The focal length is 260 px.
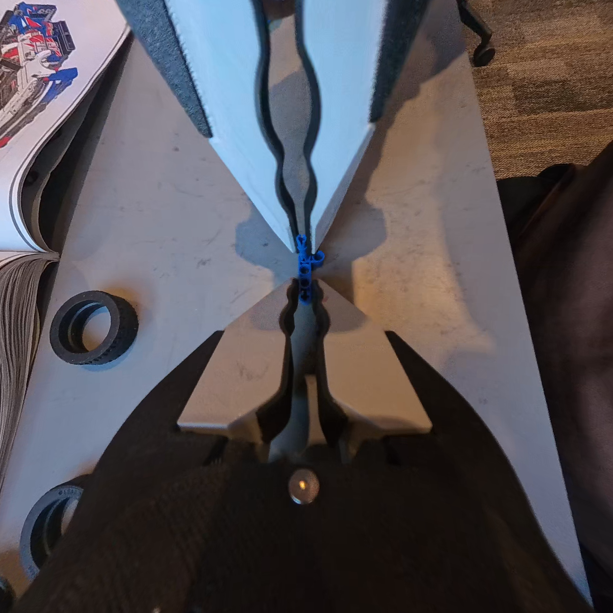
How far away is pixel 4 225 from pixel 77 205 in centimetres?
4.1

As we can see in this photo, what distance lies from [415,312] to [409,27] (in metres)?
0.115

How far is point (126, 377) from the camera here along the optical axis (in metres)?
0.151

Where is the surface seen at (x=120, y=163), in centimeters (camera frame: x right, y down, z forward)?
(-13.6, -10.4, 18.7)

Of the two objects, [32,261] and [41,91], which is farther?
[41,91]

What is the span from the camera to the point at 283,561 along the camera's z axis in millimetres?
41

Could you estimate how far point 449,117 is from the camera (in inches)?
6.81

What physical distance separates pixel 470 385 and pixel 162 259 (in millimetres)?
196

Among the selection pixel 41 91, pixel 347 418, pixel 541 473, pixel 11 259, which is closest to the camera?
pixel 347 418

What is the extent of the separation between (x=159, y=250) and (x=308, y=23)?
0.142m

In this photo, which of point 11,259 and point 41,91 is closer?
point 11,259

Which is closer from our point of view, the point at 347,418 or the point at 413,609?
the point at 413,609

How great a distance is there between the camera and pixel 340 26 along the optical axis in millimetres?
75

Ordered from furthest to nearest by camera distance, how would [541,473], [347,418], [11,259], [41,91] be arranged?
[41,91], [11,259], [541,473], [347,418]

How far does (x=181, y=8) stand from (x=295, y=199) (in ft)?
0.332

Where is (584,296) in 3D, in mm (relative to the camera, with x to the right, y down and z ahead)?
(158, -6, 146)

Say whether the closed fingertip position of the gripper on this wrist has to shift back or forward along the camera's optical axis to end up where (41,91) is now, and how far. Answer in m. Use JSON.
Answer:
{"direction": "forward", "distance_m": 0.048}

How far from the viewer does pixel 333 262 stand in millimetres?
157

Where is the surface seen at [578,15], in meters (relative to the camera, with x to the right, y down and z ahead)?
(1.077, -1.152, 1.019)

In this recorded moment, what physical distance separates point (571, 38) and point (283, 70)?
1.573 m

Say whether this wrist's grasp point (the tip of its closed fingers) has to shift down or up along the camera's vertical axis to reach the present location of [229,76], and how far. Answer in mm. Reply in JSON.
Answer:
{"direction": "up", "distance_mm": 60}

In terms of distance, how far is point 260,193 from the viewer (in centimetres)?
11.2

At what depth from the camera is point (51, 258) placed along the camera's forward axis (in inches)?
6.57

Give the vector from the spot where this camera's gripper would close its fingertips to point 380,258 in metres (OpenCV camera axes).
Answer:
(0.045, -0.014, 0.003)

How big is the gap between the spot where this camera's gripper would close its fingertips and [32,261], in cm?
16.7

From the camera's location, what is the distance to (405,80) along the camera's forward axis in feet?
0.600

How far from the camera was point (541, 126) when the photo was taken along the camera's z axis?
0.925m
